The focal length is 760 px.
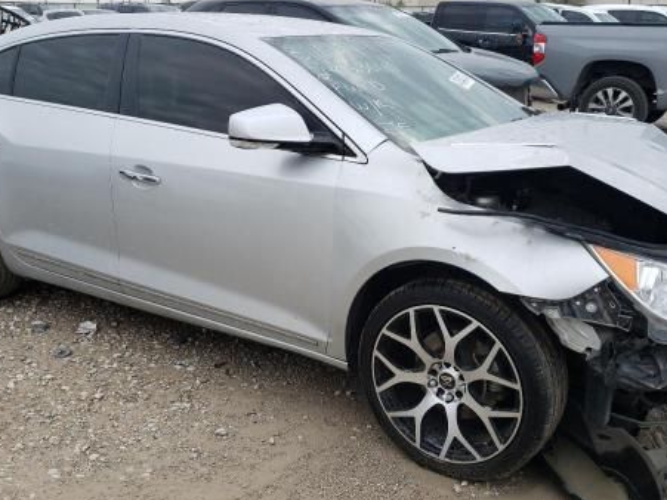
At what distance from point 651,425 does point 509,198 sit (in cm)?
96

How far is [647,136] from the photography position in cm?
337

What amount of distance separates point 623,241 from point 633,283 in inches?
6.7

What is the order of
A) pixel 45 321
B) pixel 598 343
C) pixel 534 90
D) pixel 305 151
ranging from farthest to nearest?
pixel 534 90 → pixel 45 321 → pixel 305 151 → pixel 598 343

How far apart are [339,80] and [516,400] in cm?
151

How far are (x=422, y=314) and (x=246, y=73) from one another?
130 centimetres

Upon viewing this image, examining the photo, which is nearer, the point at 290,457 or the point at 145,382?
the point at 290,457

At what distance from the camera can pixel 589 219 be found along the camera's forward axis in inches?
115

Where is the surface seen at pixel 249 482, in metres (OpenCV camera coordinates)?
(-0.33, 0.90, 2.91)

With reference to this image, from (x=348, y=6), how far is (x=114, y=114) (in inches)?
214

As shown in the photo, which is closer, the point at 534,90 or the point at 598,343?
the point at 598,343

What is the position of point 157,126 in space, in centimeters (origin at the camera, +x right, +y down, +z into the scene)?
(-80, -56, 344)

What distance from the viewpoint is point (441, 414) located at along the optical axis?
2900 mm

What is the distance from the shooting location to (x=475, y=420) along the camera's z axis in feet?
9.35

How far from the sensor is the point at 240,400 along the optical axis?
349 cm

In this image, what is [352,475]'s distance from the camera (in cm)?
294

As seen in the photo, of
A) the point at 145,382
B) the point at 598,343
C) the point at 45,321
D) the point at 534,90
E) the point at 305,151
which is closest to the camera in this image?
the point at 598,343

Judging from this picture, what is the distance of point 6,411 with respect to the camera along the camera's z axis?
3400 millimetres

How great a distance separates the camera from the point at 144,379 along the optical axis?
145 inches

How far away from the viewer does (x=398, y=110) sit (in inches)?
128

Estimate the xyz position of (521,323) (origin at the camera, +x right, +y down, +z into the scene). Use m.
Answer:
(0.64, 0.25, 2.59)

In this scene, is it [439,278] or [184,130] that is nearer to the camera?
[439,278]

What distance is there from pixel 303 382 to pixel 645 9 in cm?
1684
